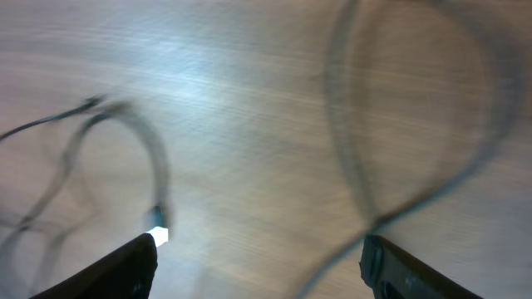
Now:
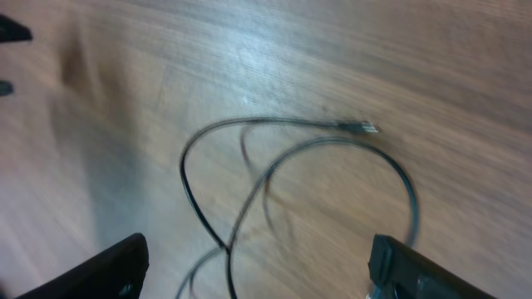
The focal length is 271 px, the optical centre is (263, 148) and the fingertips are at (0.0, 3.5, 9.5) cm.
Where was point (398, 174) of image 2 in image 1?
[135, 131]
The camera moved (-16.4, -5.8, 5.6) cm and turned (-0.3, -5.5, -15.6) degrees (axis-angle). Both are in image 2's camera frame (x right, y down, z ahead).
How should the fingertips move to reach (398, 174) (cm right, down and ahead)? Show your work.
Same point in image 1: (135, 131)
Lens distortion: small
With the camera's turn undone = (135, 131) rotated by (0.3, 5.5, 15.6) degrees = (174, 101)
Shift in x = 174 − 398 = -224 px
Pixels from centre = 174 − 263 = -89 px
Depth = (focal length × move right − pixels from centre × move ahead) / shift = (271 × (-16.4) − (-89) × 5.6) / (-224) = (-4444.4 − (-498.4)) / (-224) = -3946 / (-224) = 17.6 cm
Right of the camera = (x − centre x) × depth / focal length = (398 − 263) × 17.6 / 271 = 8.8 cm
Down from the camera = (y − centre y) × depth / focal length = (174 − 148) × 17.6 / 271 = 1.7 cm
Offset = (right, down, depth) − fingertips = (8.8, 1.7, 17.6) − (0.0, 3.5, 9.5) = (8.8, -1.8, 8.1) cm
Between the fingers? no
